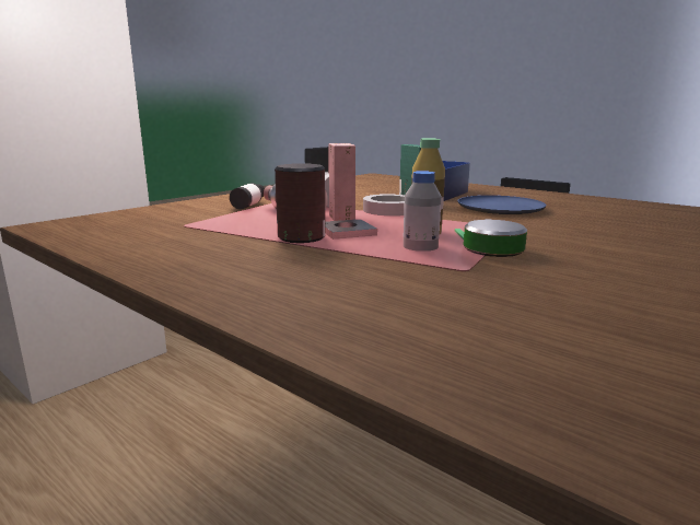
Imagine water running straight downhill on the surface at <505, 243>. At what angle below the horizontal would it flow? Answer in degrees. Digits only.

90

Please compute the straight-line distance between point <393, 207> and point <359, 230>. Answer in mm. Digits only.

175

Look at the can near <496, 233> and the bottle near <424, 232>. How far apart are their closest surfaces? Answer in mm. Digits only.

35

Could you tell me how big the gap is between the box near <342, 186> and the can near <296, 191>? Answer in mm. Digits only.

80

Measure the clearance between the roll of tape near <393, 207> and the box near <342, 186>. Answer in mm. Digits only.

40

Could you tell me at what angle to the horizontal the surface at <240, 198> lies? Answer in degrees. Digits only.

90

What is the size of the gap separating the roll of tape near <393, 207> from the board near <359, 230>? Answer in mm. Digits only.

93

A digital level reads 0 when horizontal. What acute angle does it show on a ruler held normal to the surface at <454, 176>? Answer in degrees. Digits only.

0

